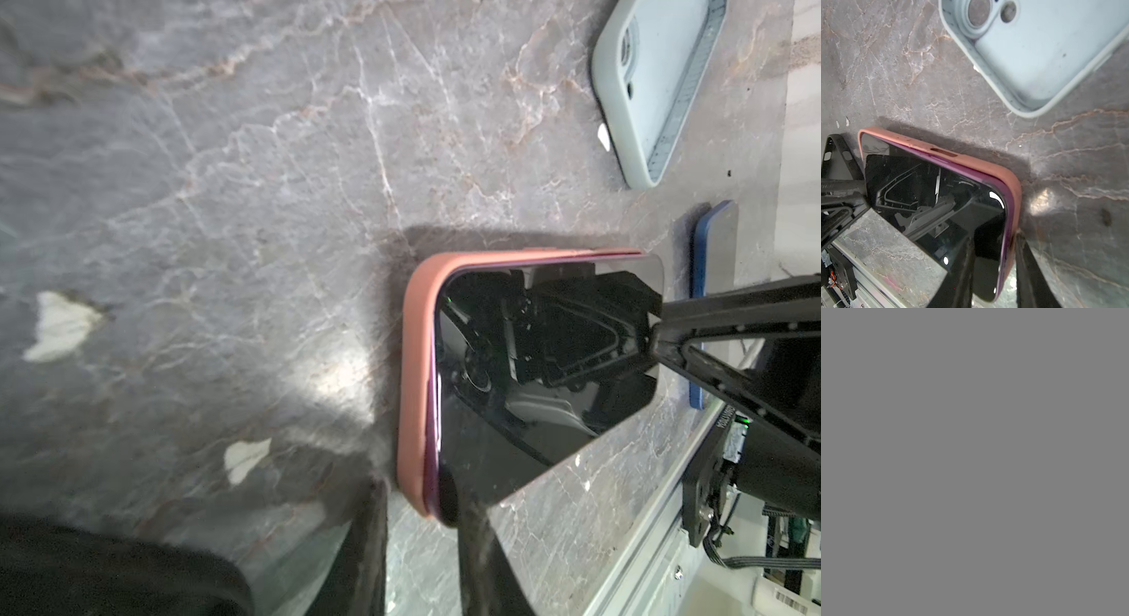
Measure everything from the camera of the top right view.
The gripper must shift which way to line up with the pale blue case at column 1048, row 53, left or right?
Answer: right
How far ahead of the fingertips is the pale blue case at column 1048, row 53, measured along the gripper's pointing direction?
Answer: 2 cm
